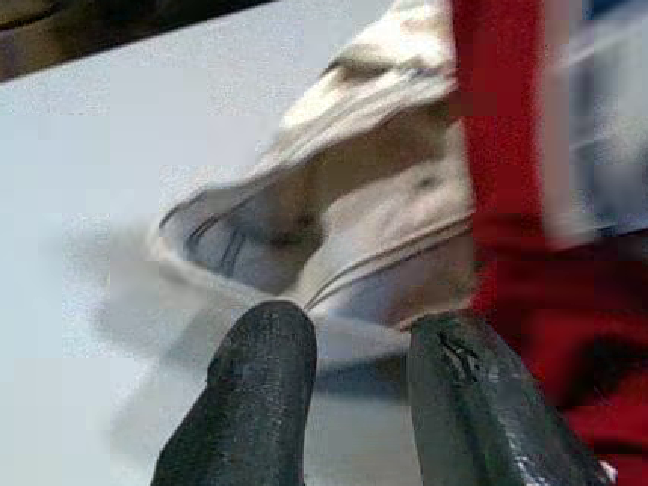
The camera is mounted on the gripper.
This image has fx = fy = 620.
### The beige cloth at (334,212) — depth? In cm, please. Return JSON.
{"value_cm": 27.9}

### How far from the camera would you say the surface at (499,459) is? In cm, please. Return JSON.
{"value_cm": 6.1}

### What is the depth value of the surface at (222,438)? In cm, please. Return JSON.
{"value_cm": 6.3}

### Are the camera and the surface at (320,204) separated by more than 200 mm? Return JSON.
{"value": true}

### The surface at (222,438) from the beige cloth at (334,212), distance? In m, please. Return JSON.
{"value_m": 0.218}

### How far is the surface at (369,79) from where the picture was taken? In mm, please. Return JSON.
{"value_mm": 333}

